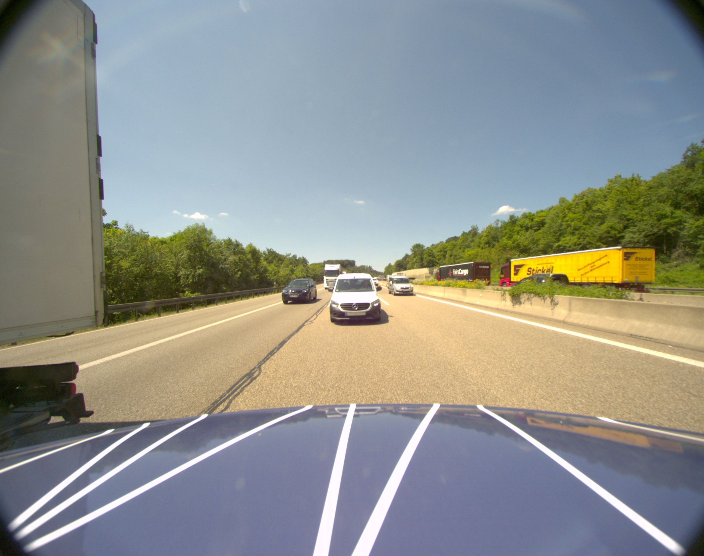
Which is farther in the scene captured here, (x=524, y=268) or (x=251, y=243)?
(x=251, y=243)

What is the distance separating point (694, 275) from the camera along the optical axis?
23.3 m

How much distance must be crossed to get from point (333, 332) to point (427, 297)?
46.1 ft

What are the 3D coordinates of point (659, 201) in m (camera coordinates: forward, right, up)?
(30.93, 38.34, 9.94)

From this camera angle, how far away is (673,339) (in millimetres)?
5056

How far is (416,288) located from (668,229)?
2795cm

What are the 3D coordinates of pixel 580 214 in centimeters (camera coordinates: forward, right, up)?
(3931, 3615, 1044)

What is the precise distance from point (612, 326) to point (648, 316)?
81cm

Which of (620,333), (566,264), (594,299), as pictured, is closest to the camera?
(620,333)

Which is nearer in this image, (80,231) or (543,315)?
(80,231)

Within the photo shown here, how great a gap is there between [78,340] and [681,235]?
1758 inches

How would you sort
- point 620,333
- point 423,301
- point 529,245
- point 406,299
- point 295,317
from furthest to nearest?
point 529,245, point 406,299, point 423,301, point 295,317, point 620,333

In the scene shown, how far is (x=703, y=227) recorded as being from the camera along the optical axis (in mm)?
24591

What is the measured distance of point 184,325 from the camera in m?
9.76

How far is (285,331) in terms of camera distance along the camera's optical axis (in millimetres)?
8287

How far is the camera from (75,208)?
2.03m

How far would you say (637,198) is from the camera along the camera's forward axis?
35109 mm

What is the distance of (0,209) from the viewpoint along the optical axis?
1.60 meters

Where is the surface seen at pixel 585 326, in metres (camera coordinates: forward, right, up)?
(6.94, 6.51, -1.28)

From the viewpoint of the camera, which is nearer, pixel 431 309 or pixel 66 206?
pixel 66 206

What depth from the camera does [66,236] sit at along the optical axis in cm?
196

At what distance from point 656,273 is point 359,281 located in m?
23.4

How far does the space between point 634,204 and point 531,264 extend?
58.4 feet
